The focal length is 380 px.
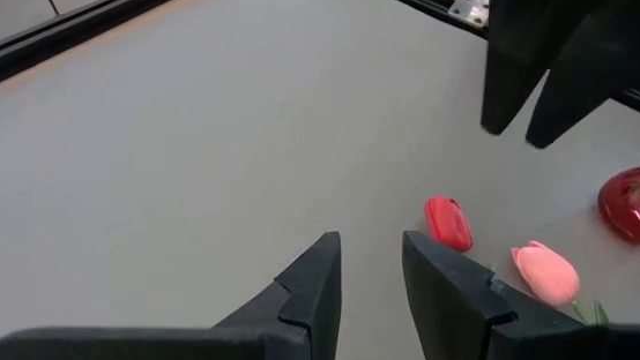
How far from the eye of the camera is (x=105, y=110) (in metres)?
0.314

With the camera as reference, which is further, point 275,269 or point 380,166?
point 380,166

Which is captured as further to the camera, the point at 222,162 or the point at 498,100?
the point at 222,162

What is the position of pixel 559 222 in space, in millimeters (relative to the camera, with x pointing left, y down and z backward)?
(-206, 36, -310)

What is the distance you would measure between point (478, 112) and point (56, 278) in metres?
0.382

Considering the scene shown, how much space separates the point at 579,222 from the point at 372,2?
0.357m

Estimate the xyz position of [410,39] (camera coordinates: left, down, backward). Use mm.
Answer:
(-109, -169, -450)

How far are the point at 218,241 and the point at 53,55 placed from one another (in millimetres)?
245

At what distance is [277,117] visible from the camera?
33.7 centimetres

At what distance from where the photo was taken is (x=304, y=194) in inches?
11.42

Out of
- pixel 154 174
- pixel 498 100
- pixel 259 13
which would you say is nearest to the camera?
pixel 498 100

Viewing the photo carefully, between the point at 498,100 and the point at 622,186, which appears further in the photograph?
the point at 622,186

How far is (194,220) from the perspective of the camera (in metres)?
0.263

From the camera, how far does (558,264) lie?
256 millimetres

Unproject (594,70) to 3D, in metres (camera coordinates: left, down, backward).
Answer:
(-0.125, -0.050, -0.165)

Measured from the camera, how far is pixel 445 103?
385 millimetres

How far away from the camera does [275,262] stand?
9.94 inches

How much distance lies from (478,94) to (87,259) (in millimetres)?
388

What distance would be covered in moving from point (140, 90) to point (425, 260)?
323mm

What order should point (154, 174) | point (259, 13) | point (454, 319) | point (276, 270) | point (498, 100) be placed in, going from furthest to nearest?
point (259, 13), point (154, 174), point (276, 270), point (498, 100), point (454, 319)

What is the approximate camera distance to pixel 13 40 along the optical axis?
332mm

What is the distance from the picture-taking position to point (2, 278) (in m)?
0.222

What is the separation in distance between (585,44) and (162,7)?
0.402m
